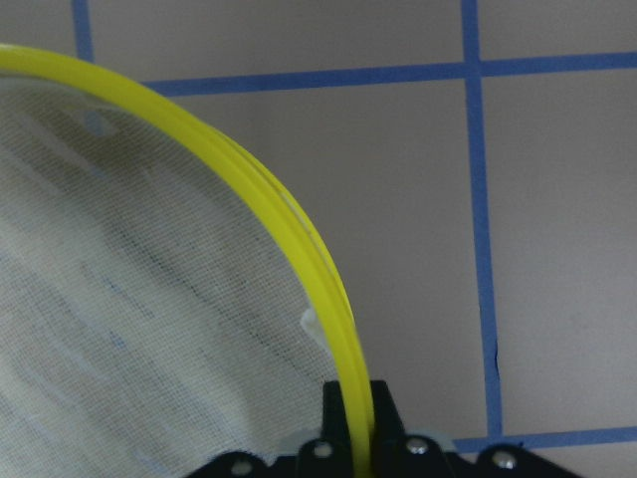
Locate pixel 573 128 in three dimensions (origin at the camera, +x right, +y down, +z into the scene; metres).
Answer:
(0.154, -0.066, 0.284)

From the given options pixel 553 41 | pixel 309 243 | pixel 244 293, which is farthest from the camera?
pixel 553 41

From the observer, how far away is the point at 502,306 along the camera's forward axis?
29.2cm

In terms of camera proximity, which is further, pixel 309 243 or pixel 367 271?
pixel 367 271

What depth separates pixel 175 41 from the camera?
10.98 inches

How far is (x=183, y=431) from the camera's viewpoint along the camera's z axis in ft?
0.682

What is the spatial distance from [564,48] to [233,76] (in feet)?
0.668

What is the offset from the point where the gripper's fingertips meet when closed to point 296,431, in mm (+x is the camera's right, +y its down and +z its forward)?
(-23, 22, 32)

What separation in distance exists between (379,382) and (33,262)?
0.158 meters

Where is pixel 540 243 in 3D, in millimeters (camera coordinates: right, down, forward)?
(136, 5, 289)

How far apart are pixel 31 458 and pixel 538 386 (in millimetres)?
287

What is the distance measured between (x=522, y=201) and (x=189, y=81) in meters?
0.219

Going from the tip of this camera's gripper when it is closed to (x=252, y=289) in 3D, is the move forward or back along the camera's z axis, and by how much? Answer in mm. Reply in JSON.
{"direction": "forward", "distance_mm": 30}

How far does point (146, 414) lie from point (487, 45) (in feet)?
0.911

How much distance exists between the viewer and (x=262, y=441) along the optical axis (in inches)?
7.74

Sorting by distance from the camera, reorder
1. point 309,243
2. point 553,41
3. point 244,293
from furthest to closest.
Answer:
point 553,41, point 244,293, point 309,243

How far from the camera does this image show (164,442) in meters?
0.210

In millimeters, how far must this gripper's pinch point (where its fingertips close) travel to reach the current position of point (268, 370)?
49

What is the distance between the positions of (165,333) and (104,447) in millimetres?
67

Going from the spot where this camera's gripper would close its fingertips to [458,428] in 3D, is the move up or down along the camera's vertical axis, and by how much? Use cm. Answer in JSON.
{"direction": "down", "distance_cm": 6.5}

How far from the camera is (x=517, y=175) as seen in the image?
11.27 inches

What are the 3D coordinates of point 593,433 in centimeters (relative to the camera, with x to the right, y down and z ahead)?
(17.6, 13.0, 30.0)

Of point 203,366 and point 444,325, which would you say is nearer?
point 203,366

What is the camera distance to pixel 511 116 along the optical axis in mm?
284

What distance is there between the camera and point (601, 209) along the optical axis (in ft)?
0.945

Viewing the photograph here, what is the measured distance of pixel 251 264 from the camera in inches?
7.31

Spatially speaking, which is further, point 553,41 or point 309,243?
point 553,41
